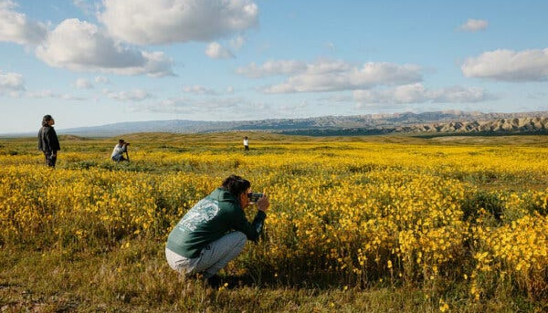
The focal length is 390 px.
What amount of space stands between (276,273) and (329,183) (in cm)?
719

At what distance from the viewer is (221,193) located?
5.62 meters

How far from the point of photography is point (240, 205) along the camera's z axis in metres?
5.79

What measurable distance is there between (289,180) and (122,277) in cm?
826

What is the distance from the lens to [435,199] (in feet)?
26.5

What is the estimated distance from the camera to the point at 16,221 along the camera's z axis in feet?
27.0

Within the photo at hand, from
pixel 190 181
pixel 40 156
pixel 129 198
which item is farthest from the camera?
pixel 40 156

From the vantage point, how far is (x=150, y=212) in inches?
317

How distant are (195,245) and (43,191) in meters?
6.81

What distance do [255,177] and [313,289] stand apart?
938 cm

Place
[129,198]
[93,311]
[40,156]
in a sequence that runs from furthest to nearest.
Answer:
[40,156]
[129,198]
[93,311]

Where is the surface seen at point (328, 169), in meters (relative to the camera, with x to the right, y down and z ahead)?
(2.86, 0.71, 20.41)

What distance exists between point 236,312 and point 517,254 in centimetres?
369

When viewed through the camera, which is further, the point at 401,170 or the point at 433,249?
the point at 401,170

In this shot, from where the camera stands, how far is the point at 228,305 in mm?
5031

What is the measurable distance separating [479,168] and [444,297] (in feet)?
56.0

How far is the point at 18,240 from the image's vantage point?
758 cm

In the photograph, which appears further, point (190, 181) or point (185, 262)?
point (190, 181)

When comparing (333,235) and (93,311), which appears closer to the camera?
(93,311)

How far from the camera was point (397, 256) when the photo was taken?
580cm

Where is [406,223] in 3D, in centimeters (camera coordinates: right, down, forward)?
(272, 136, 790)

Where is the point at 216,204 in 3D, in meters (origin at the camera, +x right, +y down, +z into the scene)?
(-0.82, 0.69, 5.54)

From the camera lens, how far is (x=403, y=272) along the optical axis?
19.4 ft
